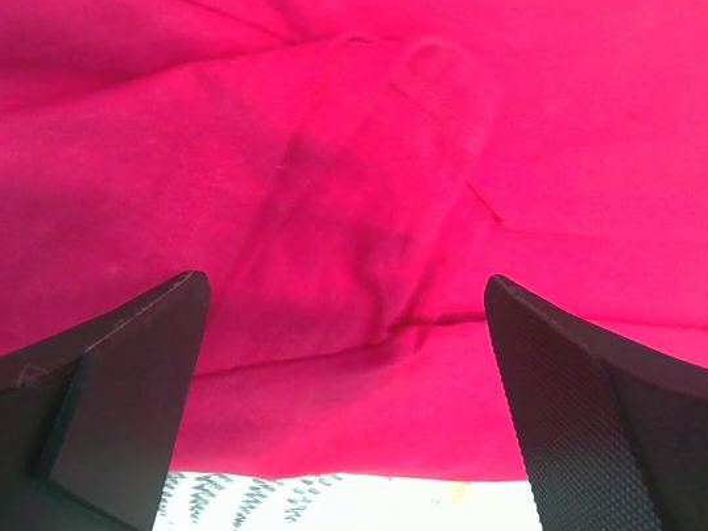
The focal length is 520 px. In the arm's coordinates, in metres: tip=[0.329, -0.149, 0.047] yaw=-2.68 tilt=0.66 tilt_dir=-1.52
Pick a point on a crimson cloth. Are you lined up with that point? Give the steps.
Crimson cloth: pixel (352, 110)
Going straight down, the gripper lands at: (321, 258)
Error right in the picture ≈ 0.010 m
Error up in the picture ≈ 0.047 m
Picture right, in the arm's axes = (cos(yaw), sin(yaw)) = (cos(-2.68), sin(-2.68)) = (-0.895, -0.445)
Picture up, in the arm's axes = (-sin(yaw), cos(yaw)) = (0.445, -0.895)
Move = error right · picture right + error up · picture up = 0.010 · (-0.895, -0.445) + 0.047 · (0.445, -0.895) = (0.012, -0.047) m
New position = tip + move = (0.329, -0.149) + (0.012, -0.047) = (0.341, -0.196) m
Length of the move = √(0.012² + (-0.047)²) = 0.049 m
Lined up (within 0.02 m)? 0.049 ≥ 0.02, so no
